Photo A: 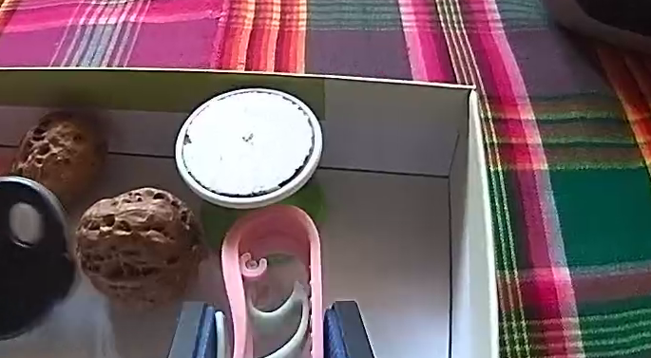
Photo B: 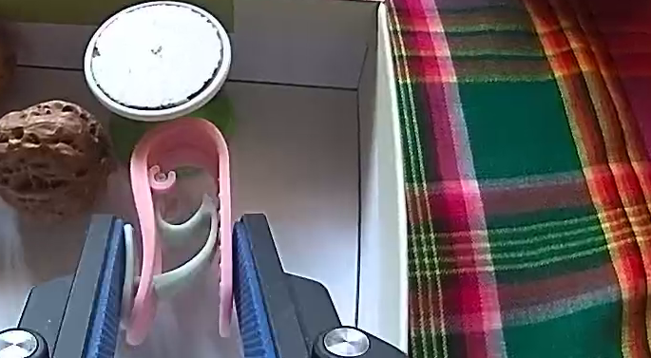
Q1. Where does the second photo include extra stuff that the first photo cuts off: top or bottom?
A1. Bottom

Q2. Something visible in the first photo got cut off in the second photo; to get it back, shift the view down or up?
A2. Up

